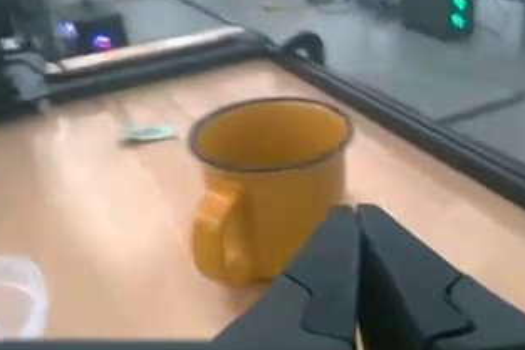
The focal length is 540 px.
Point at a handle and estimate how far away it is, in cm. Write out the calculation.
Location: (222, 262)
Edges: (213, 186), (225, 284)
Span in the image = sqrt((225 - 213)**2 + (284 - 186)**2) = 99 px
Physical span ~ 6.1 cm
Distance = focal length * physical span / span in the image = 540 * 6.1 / 99 = 33.3 cm
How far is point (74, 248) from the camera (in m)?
0.417
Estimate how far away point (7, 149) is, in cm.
57.6
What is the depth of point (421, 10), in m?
3.834
